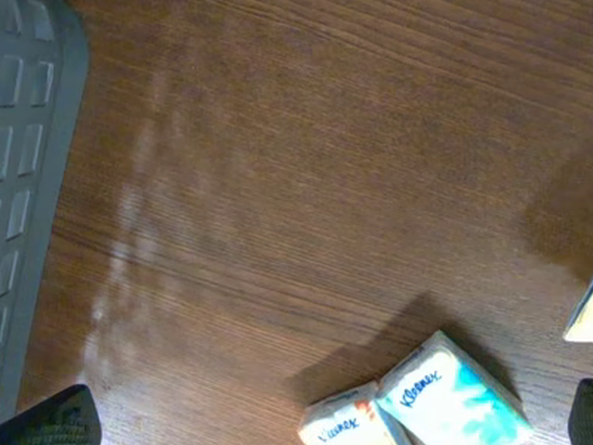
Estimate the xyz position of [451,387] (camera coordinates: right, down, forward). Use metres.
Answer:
(0.086, 0.092, 0.257)

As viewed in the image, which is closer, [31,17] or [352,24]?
[31,17]

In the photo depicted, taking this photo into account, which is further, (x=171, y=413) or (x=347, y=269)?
(x=171, y=413)

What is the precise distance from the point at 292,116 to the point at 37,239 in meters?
0.171

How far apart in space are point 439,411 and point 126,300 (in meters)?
0.208

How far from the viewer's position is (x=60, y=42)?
0.256 m

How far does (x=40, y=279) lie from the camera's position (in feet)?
1.089

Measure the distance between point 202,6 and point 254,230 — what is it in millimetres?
128

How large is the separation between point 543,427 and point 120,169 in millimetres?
304

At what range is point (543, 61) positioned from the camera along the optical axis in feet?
0.783

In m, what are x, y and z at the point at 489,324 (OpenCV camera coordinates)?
(0.114, 0.060, 0.272)

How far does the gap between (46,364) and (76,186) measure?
13.2 cm

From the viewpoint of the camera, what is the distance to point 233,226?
0.296 m

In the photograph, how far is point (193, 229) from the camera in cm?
30.2

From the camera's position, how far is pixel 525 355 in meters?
0.271

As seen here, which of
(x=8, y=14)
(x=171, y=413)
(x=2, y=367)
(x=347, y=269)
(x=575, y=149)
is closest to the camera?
(x=8, y=14)

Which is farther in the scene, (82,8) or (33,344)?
(33,344)

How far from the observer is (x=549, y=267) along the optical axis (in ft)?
0.848

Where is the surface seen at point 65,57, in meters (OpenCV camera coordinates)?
(-0.121, -0.087, 0.267)

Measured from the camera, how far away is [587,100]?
0.237m

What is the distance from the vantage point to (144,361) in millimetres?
331

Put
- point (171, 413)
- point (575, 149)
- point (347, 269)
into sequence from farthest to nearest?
1. point (171, 413)
2. point (347, 269)
3. point (575, 149)

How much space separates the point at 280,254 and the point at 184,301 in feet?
0.239
